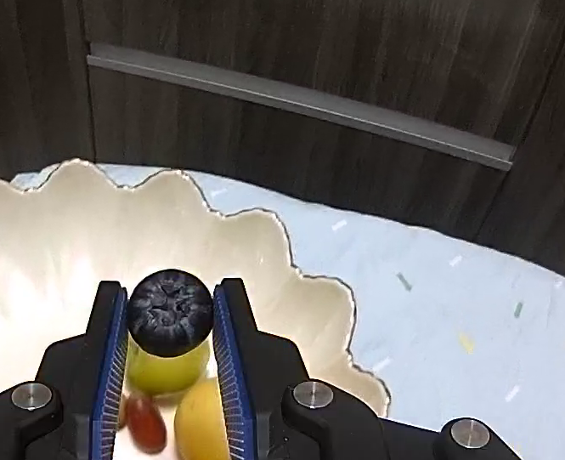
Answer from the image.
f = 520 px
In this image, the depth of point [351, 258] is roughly 14.9 in.
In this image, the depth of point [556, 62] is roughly 20.3 in.
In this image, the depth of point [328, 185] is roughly 28.2 in.
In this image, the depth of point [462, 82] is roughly 22.3 in.
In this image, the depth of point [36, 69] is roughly 27.4 in.
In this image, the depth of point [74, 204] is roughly 11.9 in.
